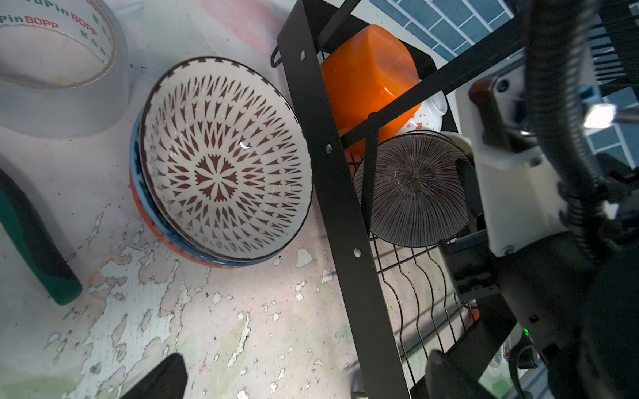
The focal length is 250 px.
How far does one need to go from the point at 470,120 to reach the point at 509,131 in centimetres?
1.6

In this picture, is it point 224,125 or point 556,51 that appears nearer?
point 556,51

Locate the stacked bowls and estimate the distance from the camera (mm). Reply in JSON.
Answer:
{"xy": [223, 162], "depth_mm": 187}

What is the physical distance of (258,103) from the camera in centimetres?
18.1

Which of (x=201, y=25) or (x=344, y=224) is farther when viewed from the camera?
(x=201, y=25)

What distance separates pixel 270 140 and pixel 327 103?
0.073 metres

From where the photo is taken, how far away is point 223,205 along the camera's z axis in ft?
0.594

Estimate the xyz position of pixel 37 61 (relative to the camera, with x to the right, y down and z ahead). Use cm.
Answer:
(-20.2, -9.3, 17.1)

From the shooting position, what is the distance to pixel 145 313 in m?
0.163

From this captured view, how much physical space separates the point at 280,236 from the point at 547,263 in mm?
149

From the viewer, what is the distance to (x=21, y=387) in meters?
0.119

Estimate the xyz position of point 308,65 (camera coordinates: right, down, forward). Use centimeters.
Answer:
(-1.3, -12.4, 25.6)

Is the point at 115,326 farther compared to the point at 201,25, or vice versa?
the point at 201,25

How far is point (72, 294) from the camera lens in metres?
0.133

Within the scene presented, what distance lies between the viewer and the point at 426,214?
0.278 metres

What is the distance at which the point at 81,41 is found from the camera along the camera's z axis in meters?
0.188

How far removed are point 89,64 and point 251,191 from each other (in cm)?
15.6

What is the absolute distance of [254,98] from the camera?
0.582ft
